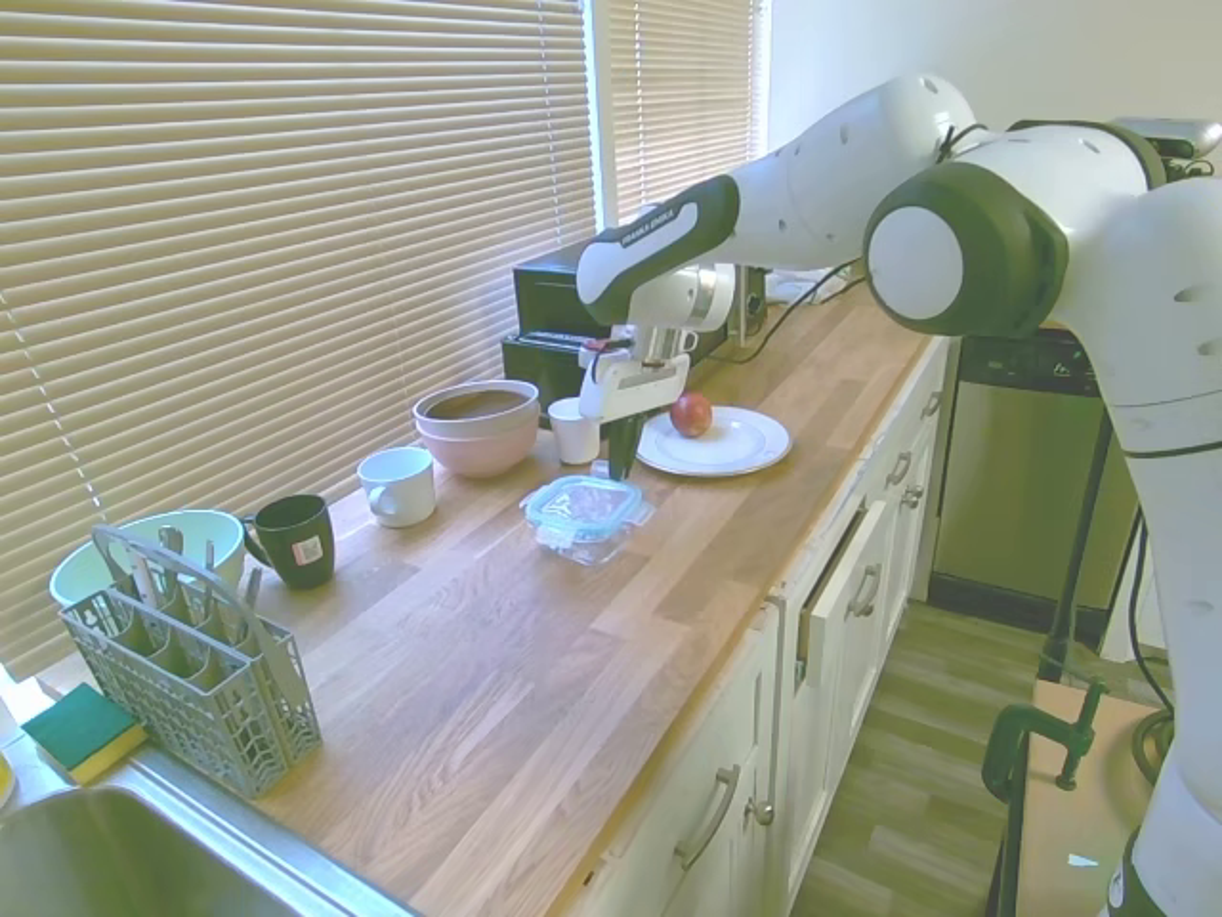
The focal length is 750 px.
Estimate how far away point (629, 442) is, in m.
0.980
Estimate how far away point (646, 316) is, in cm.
78.9
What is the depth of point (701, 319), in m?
0.814
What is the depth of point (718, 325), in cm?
83.1
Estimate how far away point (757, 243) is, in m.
0.626
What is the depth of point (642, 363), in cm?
92.4
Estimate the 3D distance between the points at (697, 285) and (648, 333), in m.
0.121
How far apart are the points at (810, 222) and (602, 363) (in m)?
0.343
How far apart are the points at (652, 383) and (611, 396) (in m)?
0.086
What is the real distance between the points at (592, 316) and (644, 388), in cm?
17.8
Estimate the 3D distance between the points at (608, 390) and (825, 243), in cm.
34.7
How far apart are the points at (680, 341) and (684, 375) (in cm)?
9.1
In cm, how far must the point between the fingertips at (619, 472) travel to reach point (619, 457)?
2.9
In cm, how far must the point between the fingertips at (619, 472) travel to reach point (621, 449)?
4.2
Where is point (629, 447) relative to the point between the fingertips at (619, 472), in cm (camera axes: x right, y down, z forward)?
1.2, -3.3, -2.6
